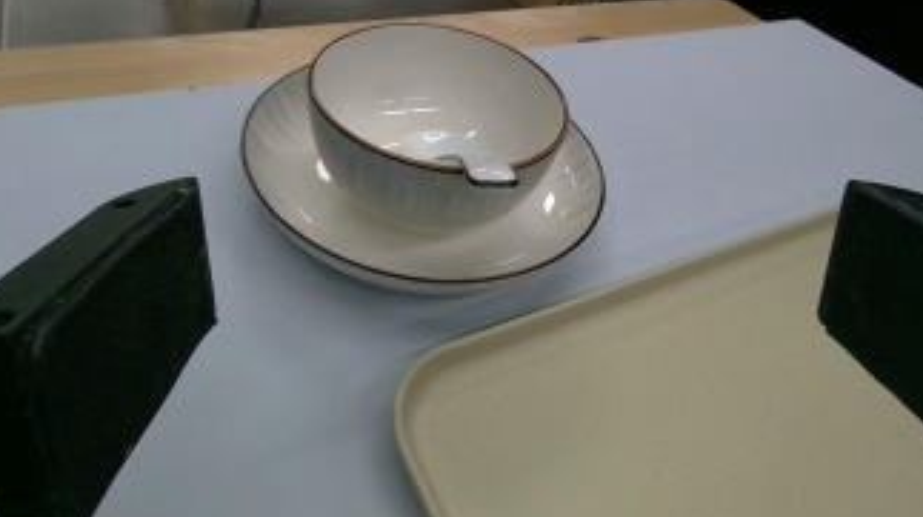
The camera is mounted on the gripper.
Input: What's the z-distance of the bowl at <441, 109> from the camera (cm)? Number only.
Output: 32.0
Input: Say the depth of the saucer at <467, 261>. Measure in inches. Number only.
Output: 11.1
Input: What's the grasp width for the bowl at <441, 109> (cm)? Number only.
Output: 10.8
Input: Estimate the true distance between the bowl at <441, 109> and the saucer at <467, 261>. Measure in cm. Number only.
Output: 8.4
